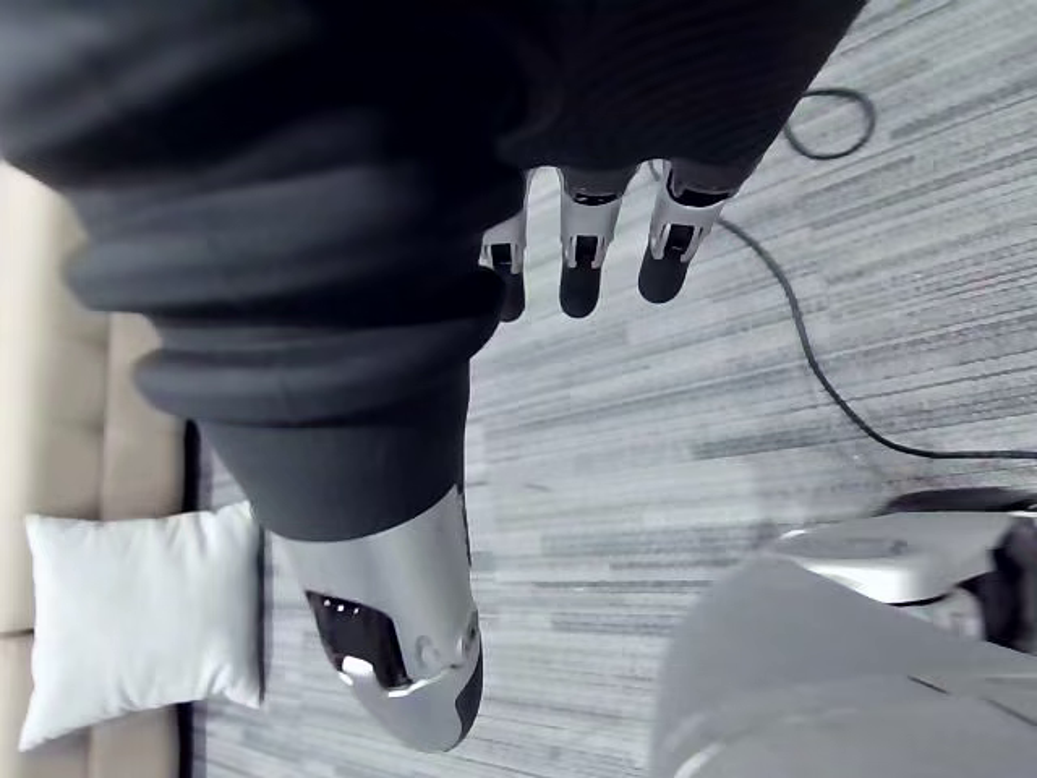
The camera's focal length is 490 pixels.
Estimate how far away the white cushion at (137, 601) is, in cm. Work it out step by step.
Physical size ≈ 35.1 cm
Edge pixels: (133, 520), (144, 709)
Apparent size = √((144 - 133)² + (709 - 520)²) = 189 px
Distance from the camera = focal length · physical size / apparent size = 490 · 35.1 / 189 = 91.0 cm
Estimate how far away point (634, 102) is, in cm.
6.4
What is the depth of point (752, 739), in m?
0.135
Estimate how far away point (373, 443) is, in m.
0.061
